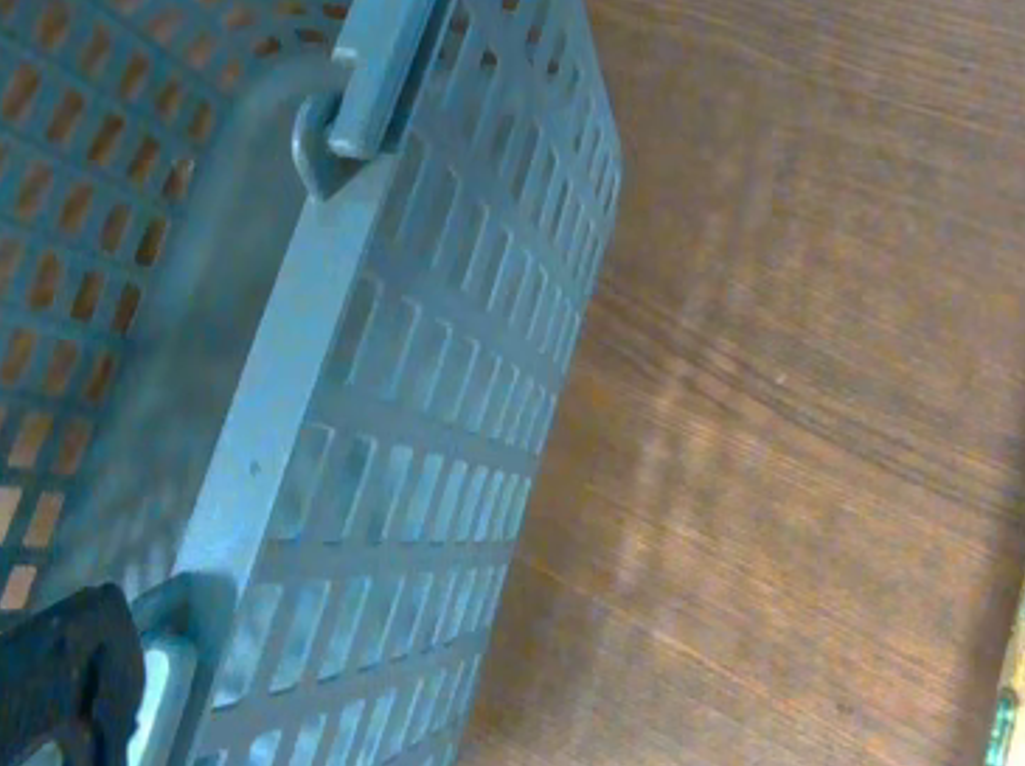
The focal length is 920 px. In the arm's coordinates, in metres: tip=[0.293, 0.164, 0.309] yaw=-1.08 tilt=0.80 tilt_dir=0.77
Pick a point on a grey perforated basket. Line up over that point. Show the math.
Grey perforated basket: at (91, 23)
Where the gripper would land: (798, 607)
Offset right in the image ≈ -0.277 m
Offset up in the image ≈ 0.239 m
Image right, in the arm's axes = (cos(yaw), sin(yaw)) = (cos(-1.08), sin(-1.08)) = (0.471, -0.882)
Image up, in the arm's axes = (-sin(yaw), cos(yaw)) = (0.882, 0.471)
Move = offset right * image right + offset up * image up = -0.277 * (0.471, -0.882) + 0.239 * (0.882, 0.471) = (0.080, 0.357) m
Target = tip + move = (0.293, 0.164) + (0.080, 0.357) = (0.373, 0.521) m
Distance to move = sqrt(0.080^2 + 0.357^2) = 0.366 m
Lined up to begin with (within 0.02 m)? 0.366 >= 0.02, so no
